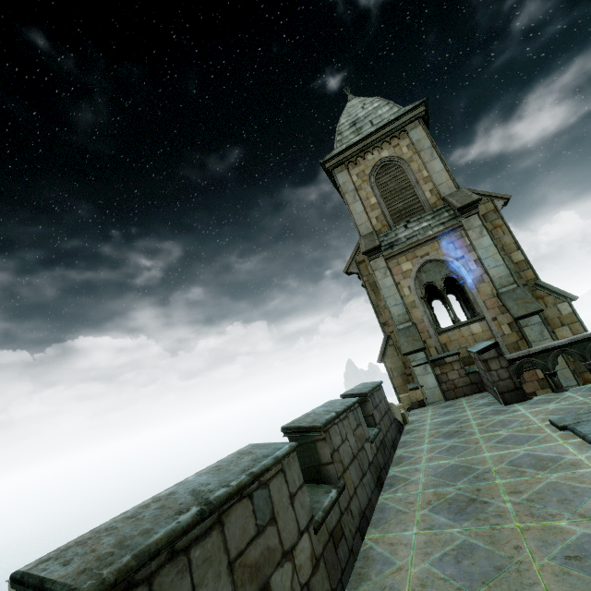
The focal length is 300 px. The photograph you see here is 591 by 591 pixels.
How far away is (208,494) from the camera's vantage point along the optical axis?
7.69 feet

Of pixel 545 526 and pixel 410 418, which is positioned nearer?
pixel 545 526

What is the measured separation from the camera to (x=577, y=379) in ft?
32.7

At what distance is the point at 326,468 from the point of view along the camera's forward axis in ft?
13.9

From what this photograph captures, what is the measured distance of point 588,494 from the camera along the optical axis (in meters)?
3.57

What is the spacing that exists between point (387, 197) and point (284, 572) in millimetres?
15334

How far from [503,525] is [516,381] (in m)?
6.13

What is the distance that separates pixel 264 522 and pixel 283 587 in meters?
0.53

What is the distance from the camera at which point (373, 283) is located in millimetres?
14727

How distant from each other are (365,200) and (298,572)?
50.0ft

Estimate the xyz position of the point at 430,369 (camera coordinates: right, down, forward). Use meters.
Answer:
(5.45, 3.00, 11.91)

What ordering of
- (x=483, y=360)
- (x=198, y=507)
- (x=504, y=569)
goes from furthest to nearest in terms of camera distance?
1. (x=483, y=360)
2. (x=504, y=569)
3. (x=198, y=507)

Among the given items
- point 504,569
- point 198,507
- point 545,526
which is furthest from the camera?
point 545,526

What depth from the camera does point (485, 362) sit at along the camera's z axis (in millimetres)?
8695

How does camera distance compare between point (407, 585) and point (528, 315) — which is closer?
point (407, 585)

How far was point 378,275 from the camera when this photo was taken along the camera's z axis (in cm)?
1380

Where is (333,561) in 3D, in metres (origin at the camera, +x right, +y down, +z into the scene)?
(0.43, 2.98, 3.30)

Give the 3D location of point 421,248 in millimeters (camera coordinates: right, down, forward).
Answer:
(5635, -2085, 13211)

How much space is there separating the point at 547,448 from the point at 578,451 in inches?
18.9

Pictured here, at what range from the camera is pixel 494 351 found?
8641mm

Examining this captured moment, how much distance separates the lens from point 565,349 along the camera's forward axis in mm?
8086

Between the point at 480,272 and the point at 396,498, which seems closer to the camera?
the point at 396,498

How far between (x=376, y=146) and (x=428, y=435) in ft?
45.6
